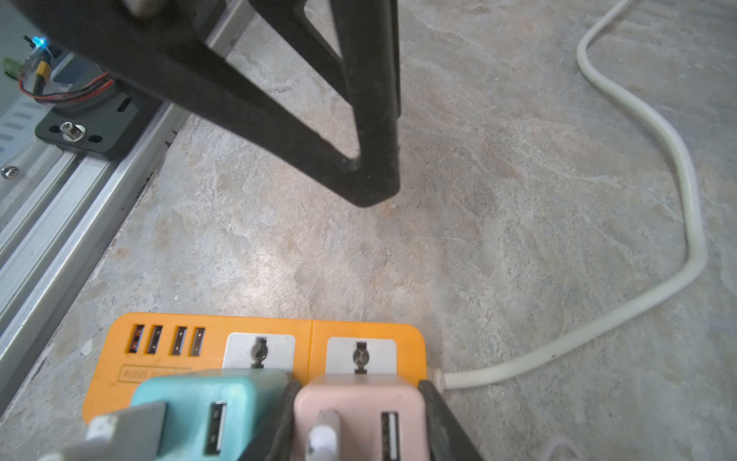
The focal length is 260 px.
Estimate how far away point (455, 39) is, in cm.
26.4
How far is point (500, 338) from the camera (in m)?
0.158
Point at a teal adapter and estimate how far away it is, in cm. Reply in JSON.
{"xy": [218, 402], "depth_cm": 8.0}
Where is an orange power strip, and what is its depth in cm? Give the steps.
Pixel: (154, 344)
Edges: (95, 369), (419, 332)
Span in the image = √((419 − 95)² + (369 − 332)²) = 326 px
True span ≈ 15.5 cm
Depth = focal length × true span ÷ span in the image = 260 × 15.5 ÷ 326 = 12.4 cm
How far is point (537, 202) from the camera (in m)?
0.192
